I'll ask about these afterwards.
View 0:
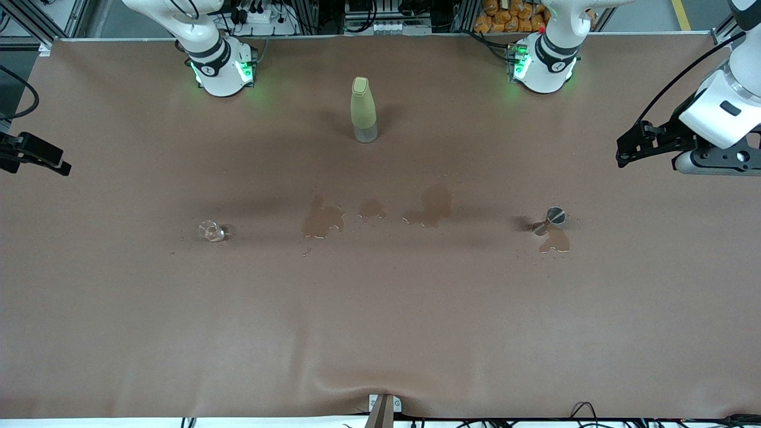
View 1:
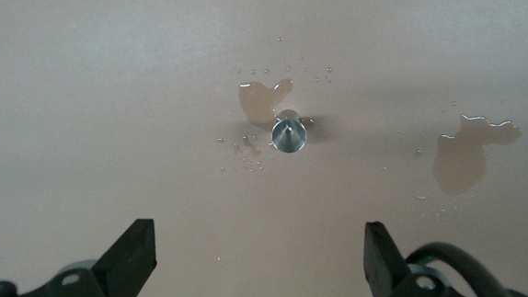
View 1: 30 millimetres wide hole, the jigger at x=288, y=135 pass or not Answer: Nope.
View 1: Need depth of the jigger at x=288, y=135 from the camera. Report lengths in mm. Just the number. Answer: 494
